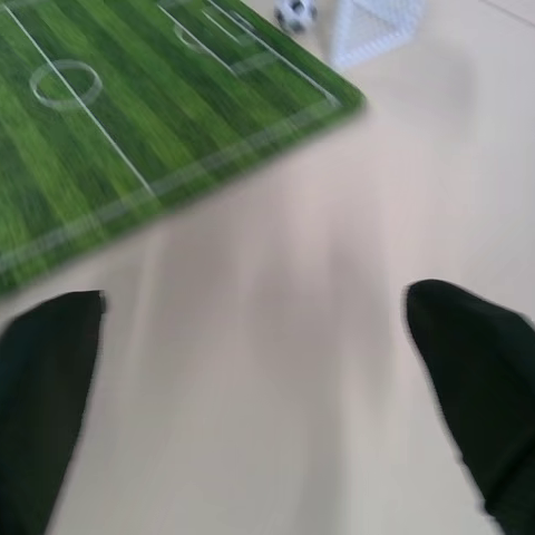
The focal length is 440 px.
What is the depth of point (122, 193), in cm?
18.7
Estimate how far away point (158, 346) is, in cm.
14.9
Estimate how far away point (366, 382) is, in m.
0.14
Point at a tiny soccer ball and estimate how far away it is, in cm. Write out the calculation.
Location: (299, 21)
Endpoints: (275, 16), (315, 16)
Apparent size = 315 − 275 = 40 px
Physical size ≈ 2.4 cm
Distance from the camera = focal length × physical size / apparent size = 440 × 2.4 / 40 = 26.4 cm
